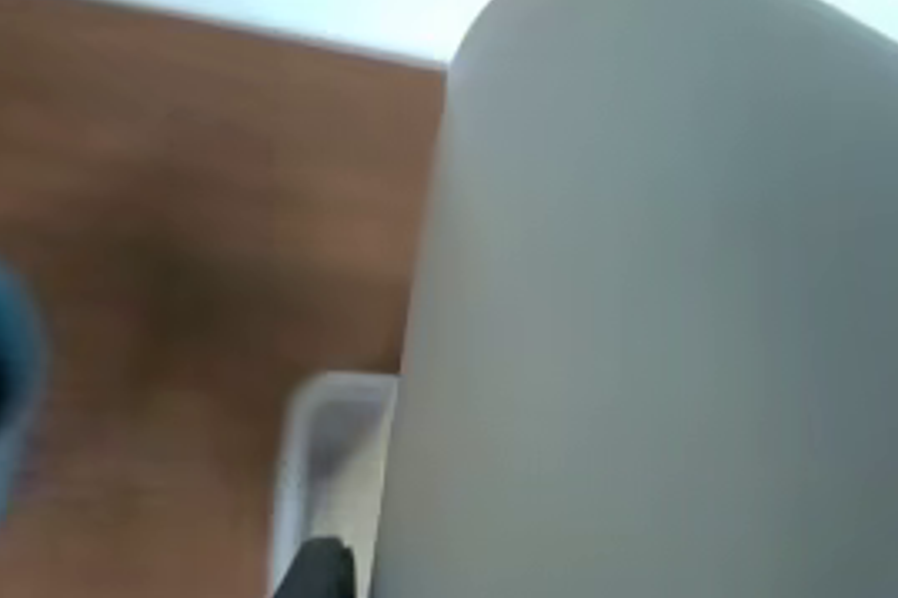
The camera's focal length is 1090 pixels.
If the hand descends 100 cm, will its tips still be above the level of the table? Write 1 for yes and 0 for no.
0.

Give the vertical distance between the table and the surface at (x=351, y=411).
Approx. 9.5 cm.

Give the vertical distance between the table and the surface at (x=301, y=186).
Approx. 0.0 cm.

